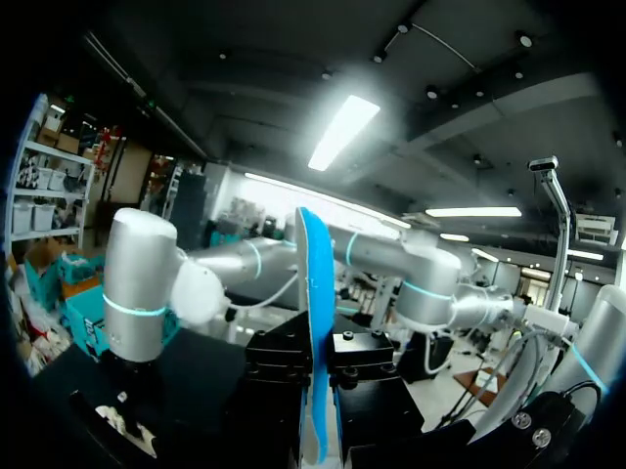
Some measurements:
If you measured from the camera, would the spot at pixel (386, 124) or the spot at pixel (382, 224) be closer?
The spot at pixel (386, 124)
what depth is the spot at pixel (174, 385) at
Roughly is fine.
0.4 m
dist the spot at pixel (382, 224) to the spot at pixel (457, 317)? Roughly is fine.
6.3 m
